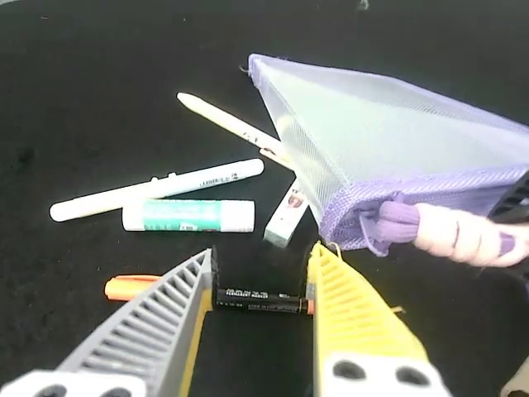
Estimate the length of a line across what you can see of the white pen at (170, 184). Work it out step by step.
True span ~ 15.3 cm
Opposite edges: (49, 213), (262, 163)
Span in pixels = sqrt((262 - 49)**2 + (213 - 163)**2) = 219 px
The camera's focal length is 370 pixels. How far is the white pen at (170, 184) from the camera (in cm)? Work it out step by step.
Distance = focal length * true span / span in pixels = 370 * 15.3 / 219 = 25.8 cm
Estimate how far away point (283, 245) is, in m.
0.251
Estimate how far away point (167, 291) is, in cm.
10.6
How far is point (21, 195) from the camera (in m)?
0.270
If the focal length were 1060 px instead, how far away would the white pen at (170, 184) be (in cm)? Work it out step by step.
Distance = focal length * true span / span in pixels = 1060 * 15.3 / 219 = 74.1 cm
